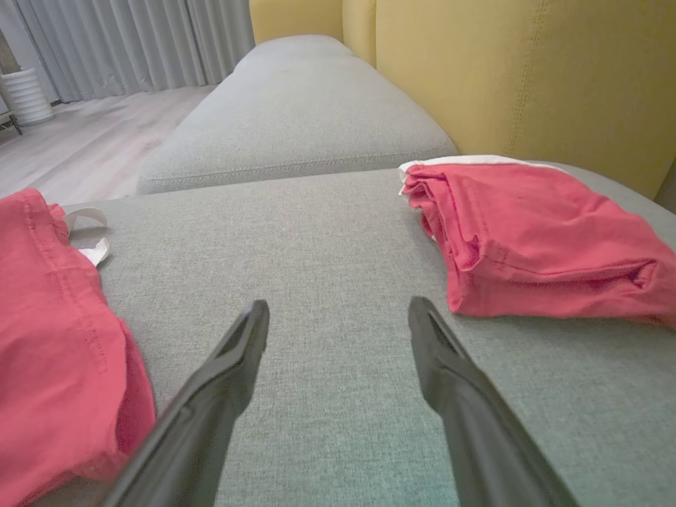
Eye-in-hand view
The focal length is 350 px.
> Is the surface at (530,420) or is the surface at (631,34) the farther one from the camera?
The surface at (631,34).
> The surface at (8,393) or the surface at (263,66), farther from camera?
The surface at (263,66).
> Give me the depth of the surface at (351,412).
~15.5 centimeters.
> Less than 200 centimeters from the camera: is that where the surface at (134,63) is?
No.
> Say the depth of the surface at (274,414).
~15.5 centimeters.
